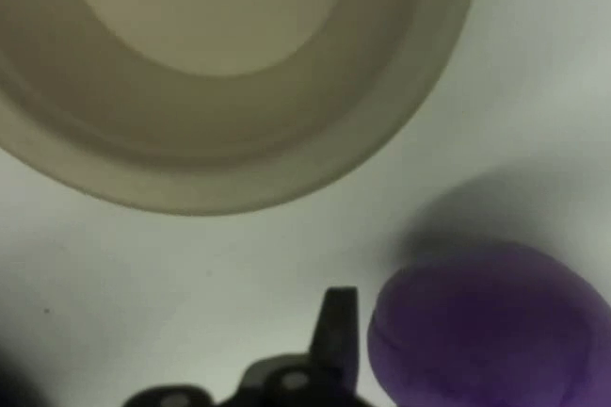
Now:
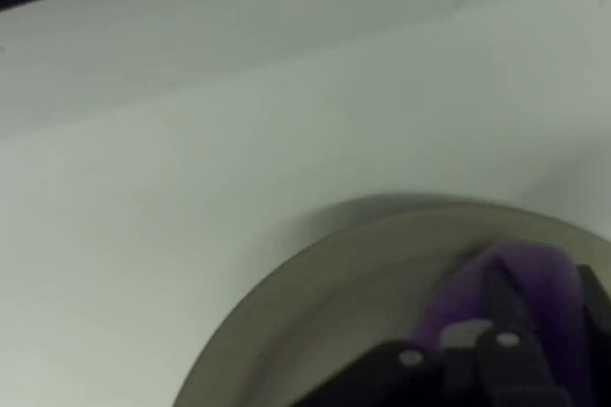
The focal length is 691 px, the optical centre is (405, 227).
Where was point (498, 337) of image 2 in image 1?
on the gripper
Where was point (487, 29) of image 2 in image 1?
out of view
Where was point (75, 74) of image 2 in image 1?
out of view
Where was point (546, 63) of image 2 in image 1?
out of view
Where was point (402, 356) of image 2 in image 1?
on the gripper
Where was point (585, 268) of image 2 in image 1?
on the gripper
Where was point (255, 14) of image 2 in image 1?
out of view
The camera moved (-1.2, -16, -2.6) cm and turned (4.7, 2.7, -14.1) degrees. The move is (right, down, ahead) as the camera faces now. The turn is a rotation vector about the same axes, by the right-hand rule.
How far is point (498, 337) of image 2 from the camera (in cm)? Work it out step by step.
Same point in image 1: it moves with the camera, so can't triangulate
Depth by eye ≈ 12.9 cm
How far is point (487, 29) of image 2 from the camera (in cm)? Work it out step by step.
Same point in image 1: out of view, so can't triangulate
Depth by eye ≈ 19.4 cm
